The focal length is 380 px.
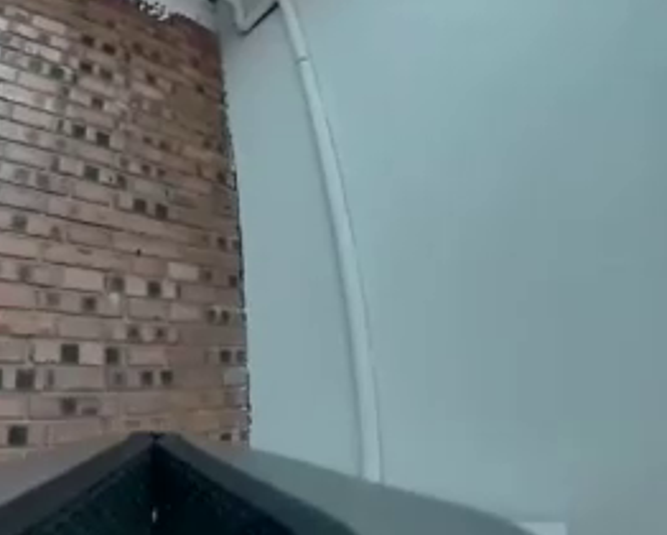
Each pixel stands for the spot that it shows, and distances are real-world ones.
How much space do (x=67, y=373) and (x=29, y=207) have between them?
0.406 metres

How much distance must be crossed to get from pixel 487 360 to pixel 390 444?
28.4 centimetres

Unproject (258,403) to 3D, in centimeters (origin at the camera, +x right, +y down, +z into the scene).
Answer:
(-20.4, 41.0, 112.4)

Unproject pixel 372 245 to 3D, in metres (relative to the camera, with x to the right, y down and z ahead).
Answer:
(0.097, -0.052, 0.997)

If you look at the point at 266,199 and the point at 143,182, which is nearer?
the point at 143,182

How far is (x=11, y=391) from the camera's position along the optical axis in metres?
0.574

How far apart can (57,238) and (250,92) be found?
0.900 m

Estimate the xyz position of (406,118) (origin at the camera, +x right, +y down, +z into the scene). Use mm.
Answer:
(194, -361, 976)

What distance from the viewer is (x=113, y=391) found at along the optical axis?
30.60 inches

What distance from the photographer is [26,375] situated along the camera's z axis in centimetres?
60.8

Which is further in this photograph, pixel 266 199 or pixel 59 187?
pixel 266 199

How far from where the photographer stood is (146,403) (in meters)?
0.847

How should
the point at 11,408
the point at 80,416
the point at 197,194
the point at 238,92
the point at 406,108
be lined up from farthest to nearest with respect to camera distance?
1. the point at 238,92
2. the point at 197,194
3. the point at 406,108
4. the point at 80,416
5. the point at 11,408

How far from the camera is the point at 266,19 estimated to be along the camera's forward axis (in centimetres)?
131.6

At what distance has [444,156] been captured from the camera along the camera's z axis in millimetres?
913

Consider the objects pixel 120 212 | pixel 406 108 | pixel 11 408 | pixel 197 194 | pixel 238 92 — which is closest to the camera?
pixel 11 408

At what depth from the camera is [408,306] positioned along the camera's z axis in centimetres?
92.7

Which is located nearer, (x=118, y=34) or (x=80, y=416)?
(x=80, y=416)

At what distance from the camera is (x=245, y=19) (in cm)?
135.6

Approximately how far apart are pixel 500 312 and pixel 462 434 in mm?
254

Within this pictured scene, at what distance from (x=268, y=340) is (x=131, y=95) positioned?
87.2 cm

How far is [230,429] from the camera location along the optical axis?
106.1 centimetres

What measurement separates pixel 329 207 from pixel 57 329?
767 millimetres
